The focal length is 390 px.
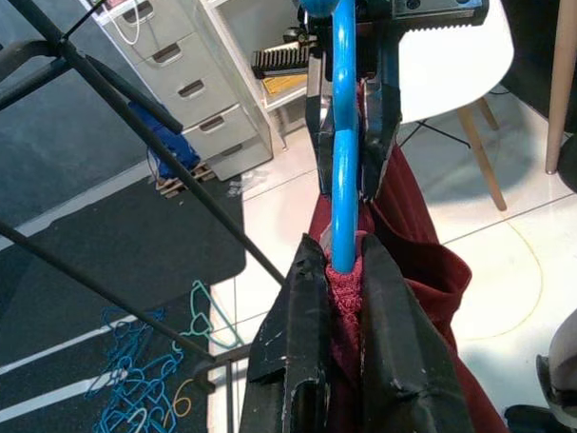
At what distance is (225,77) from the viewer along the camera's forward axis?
1.471 meters

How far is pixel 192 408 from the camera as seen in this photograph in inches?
39.44

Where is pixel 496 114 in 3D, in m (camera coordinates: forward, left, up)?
(1.317, -0.721, 0.352)

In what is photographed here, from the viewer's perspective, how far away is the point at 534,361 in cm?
80.2

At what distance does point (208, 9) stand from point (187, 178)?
104.4cm

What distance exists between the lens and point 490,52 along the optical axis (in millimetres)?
887

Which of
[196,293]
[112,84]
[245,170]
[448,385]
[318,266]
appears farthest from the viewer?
[245,170]

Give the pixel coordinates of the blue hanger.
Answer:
[343, 148]

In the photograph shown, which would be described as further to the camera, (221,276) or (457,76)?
(221,276)

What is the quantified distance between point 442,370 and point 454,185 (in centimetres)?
122.1

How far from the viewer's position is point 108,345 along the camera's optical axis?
4.042 feet

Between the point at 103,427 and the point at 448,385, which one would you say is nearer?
the point at 448,385

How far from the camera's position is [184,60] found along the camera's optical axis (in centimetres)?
141.7

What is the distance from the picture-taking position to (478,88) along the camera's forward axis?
2.704ft

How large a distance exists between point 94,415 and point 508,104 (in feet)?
5.396

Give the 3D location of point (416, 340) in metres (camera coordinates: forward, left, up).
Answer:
(0.065, -0.022, -0.021)

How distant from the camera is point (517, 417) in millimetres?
725

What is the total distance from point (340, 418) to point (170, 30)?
5.022 ft
